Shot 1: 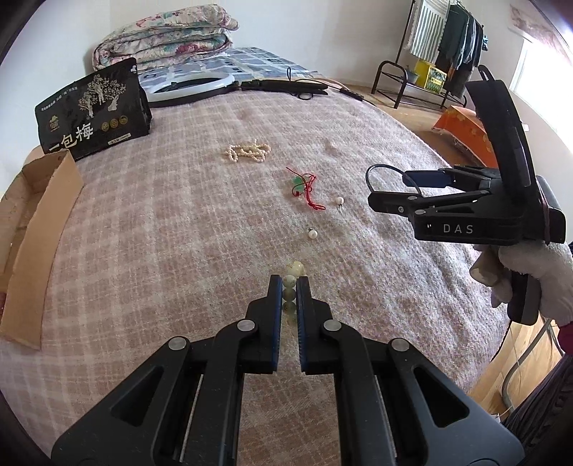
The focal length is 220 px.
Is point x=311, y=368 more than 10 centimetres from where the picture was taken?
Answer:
no
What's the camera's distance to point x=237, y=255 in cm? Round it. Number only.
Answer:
19
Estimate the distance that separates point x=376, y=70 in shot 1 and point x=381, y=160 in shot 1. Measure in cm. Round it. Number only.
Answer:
216
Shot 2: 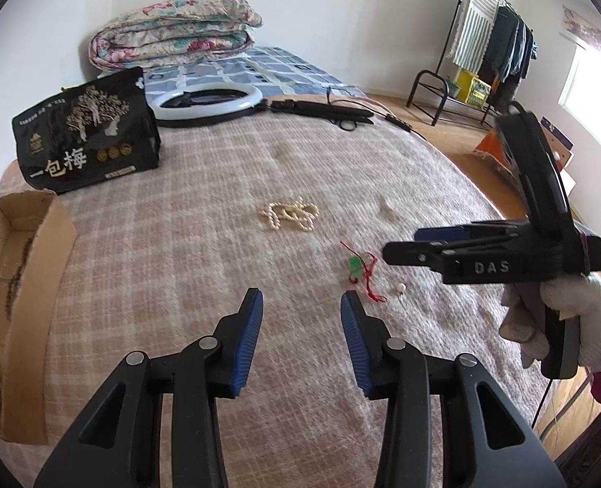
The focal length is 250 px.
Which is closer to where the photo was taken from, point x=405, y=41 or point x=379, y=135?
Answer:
point x=379, y=135
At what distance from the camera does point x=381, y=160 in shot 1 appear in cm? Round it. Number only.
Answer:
31
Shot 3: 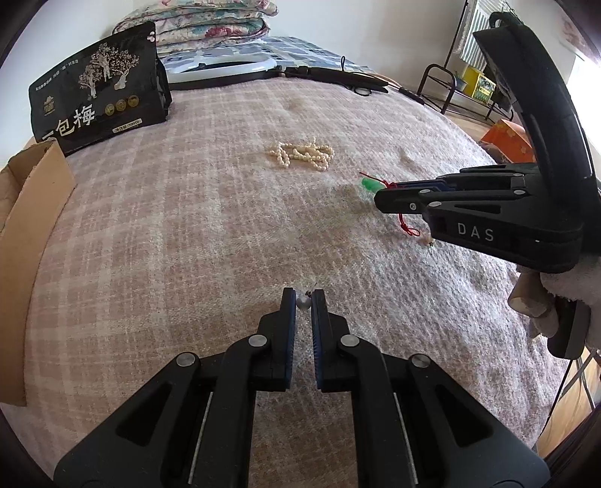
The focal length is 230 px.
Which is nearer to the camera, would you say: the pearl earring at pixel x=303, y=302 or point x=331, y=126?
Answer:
pearl earring at pixel x=303, y=302
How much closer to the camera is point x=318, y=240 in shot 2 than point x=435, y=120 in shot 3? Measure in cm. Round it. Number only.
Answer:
10
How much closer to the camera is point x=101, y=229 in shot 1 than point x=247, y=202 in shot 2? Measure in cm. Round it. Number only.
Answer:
9
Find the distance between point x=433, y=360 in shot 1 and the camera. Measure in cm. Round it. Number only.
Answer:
14
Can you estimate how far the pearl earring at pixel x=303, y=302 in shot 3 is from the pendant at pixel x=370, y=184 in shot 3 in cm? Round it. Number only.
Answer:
12
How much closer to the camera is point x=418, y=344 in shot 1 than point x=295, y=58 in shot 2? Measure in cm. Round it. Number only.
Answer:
81
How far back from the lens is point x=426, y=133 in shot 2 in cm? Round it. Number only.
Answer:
139
